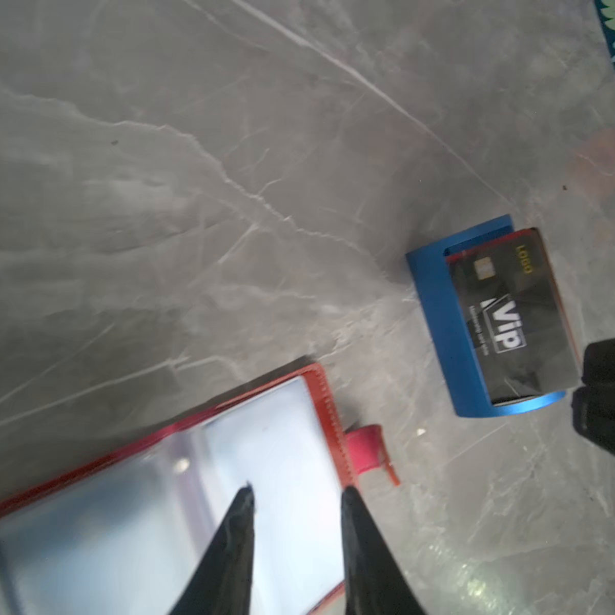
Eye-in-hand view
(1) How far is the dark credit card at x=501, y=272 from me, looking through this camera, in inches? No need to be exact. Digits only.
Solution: 8
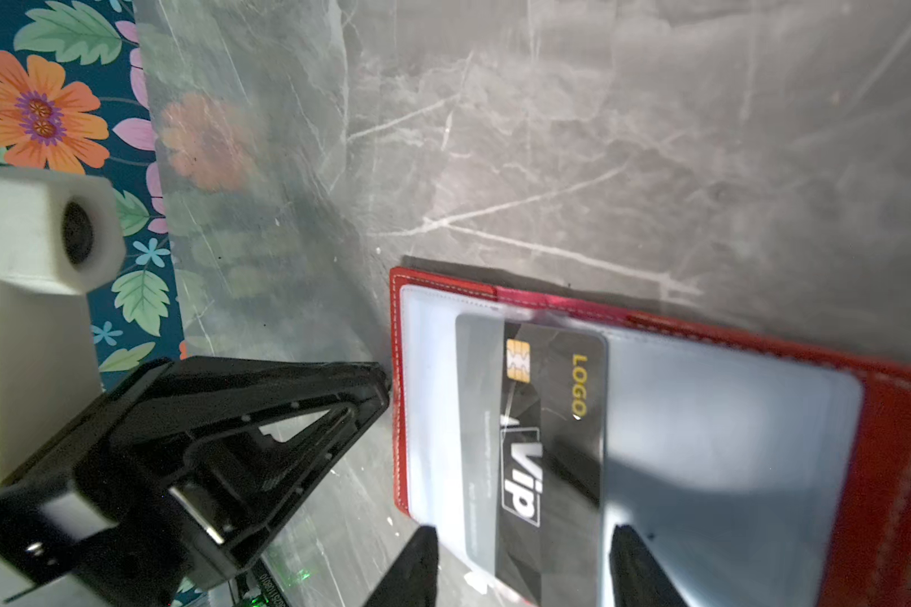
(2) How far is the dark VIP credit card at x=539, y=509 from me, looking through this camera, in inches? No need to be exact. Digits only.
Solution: 5
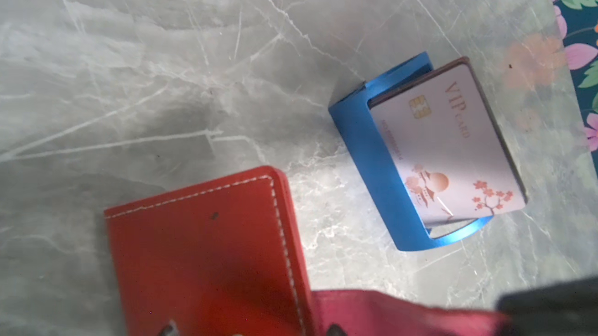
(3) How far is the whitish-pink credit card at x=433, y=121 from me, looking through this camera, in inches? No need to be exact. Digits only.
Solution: 7
